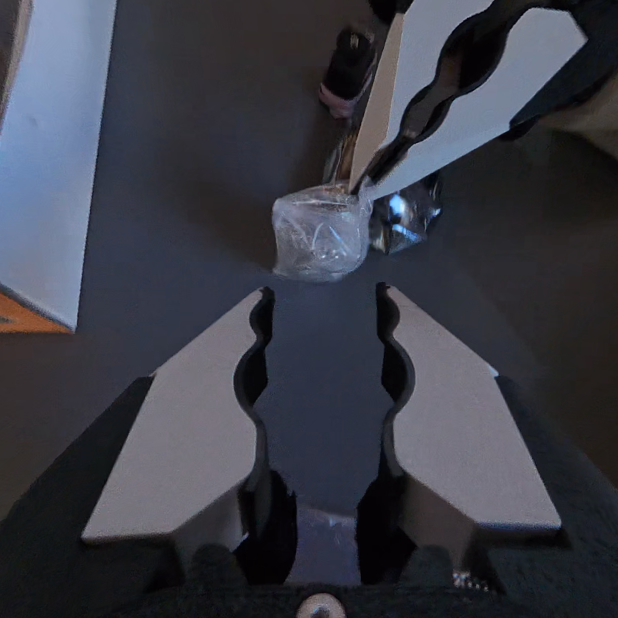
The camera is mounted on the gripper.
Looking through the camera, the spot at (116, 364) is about 9 in away.
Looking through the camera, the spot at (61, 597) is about 2 in away.
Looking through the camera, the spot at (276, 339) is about 10 in away.
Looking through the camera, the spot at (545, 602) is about 2 in away.
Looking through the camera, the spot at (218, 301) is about 10 in away.
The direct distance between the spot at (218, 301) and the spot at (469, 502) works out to 8 in.
